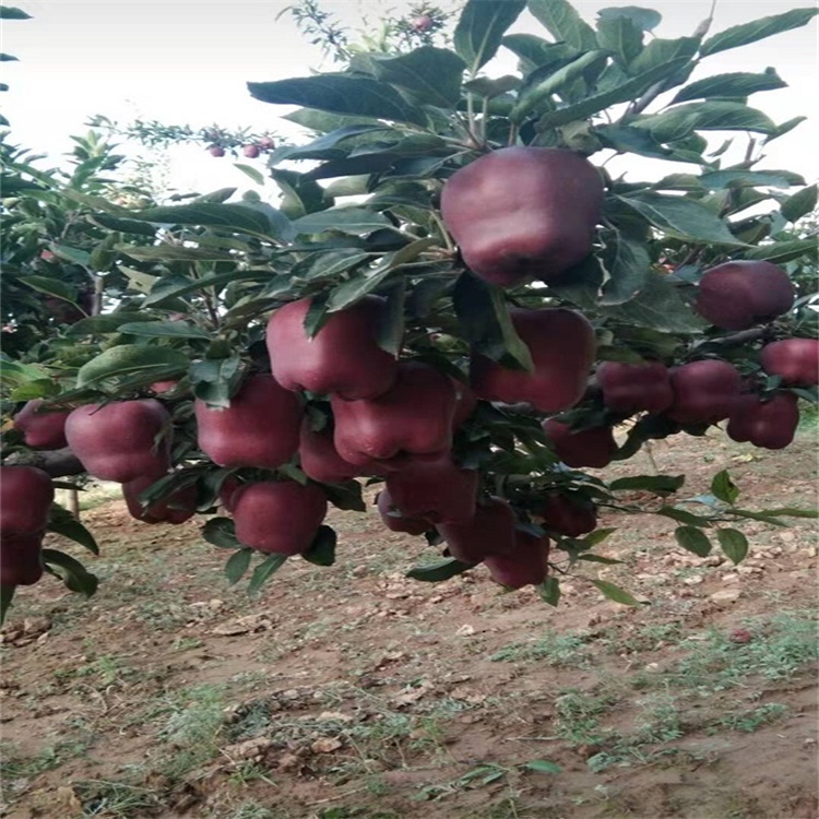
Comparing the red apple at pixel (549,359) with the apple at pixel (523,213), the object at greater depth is the red apple.
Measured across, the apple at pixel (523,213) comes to 7.9 cm.
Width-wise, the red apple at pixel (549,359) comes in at 7.7 cm.
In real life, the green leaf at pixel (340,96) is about 8.9 cm long.
